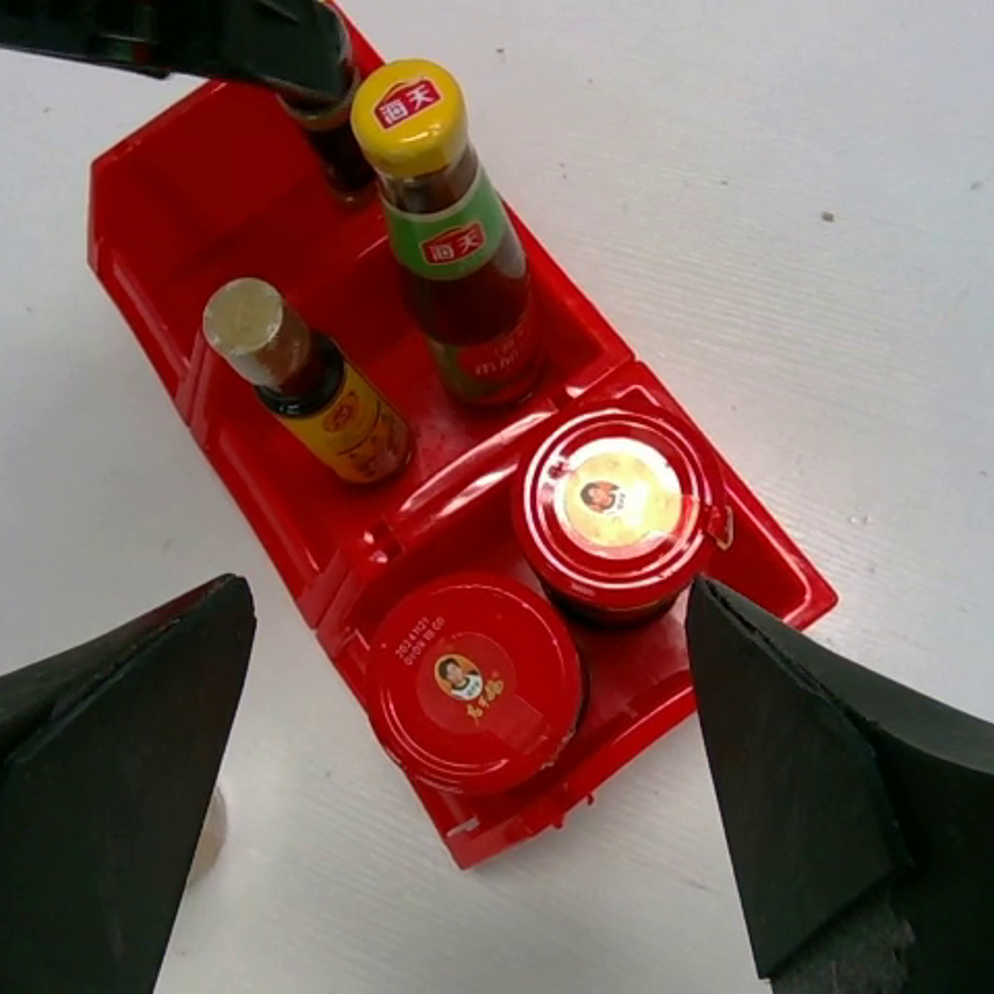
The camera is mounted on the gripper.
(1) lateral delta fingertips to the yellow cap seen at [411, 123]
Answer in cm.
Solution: left by 2.0cm
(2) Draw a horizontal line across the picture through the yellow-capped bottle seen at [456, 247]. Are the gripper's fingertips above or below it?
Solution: below
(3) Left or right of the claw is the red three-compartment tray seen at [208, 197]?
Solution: left
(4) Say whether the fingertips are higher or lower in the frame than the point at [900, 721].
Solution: higher
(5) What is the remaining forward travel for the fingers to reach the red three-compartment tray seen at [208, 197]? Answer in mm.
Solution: 316mm
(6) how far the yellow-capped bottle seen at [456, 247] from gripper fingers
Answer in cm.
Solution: 16.3cm
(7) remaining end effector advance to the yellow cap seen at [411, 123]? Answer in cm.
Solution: 14.8cm
